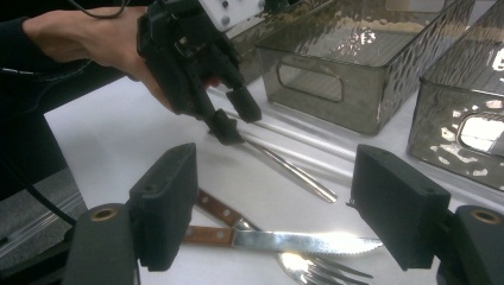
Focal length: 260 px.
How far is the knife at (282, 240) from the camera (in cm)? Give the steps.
True size ~ 1.3 cm
Edge pixels: (282, 251), (283, 232)
Apparent size = sqrt((283 - 282)**2 + (251 - 232)**2) = 19 px
Depth = focal length * true size / apparent size = 260 * 1.3 / 19 = 17.8 cm
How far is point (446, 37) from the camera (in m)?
0.297
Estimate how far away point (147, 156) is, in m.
0.314
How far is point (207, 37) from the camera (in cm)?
19.7
